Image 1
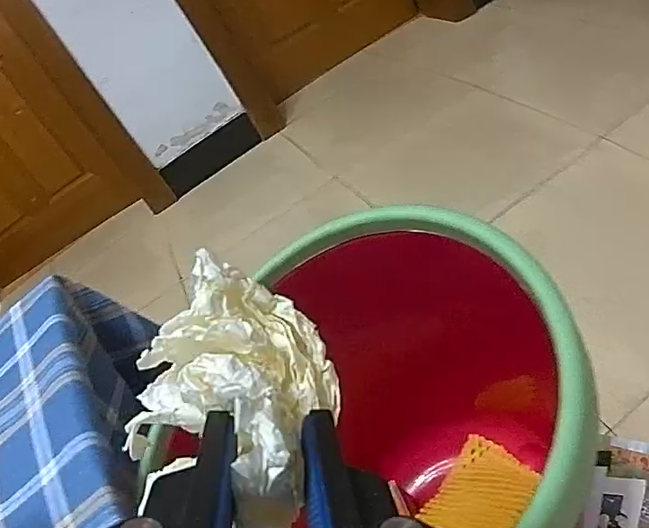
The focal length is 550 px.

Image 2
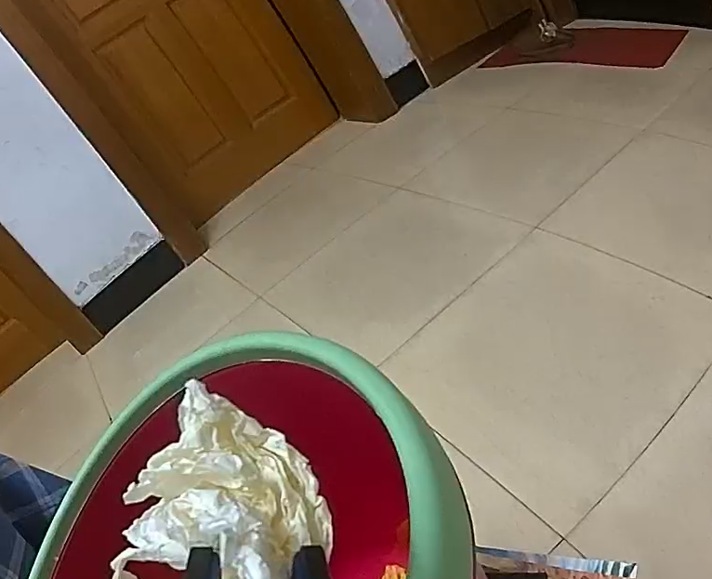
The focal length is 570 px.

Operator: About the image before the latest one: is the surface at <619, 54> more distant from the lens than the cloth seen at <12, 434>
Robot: yes
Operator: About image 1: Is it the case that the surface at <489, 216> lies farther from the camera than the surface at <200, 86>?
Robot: no
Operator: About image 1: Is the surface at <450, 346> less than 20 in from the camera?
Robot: yes
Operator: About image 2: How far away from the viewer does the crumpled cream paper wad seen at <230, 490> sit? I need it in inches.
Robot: 5.0
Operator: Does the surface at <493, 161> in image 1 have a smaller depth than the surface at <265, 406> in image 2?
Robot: no
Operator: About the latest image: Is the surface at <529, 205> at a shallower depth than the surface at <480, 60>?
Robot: yes
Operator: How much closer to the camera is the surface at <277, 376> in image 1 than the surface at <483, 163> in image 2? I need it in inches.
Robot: 54.3
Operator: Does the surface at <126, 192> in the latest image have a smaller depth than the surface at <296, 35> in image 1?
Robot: yes
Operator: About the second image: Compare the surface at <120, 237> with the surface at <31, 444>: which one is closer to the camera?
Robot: surface at <31, 444>
